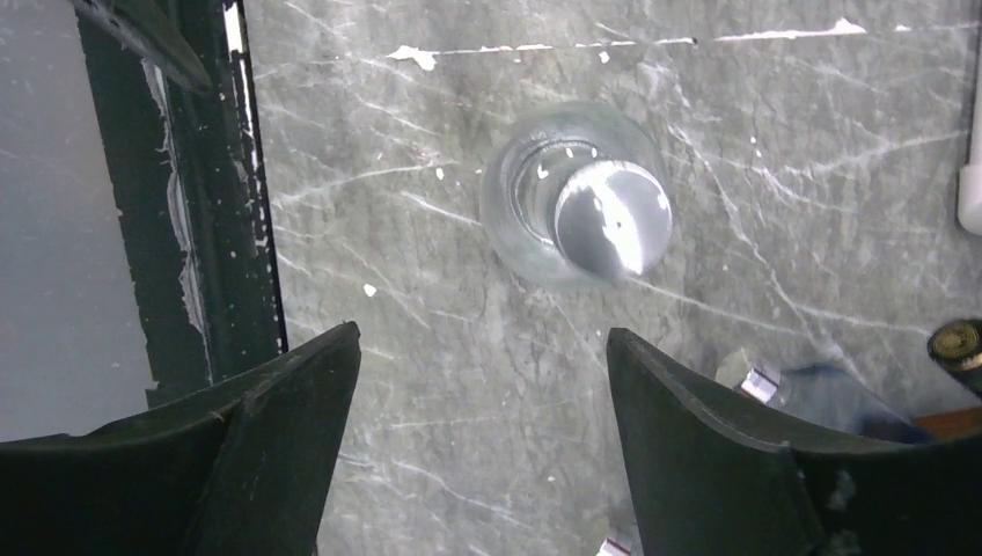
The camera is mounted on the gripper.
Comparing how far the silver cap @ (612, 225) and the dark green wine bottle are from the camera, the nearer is the silver cap.
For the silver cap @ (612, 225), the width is 3.2 centimetres.
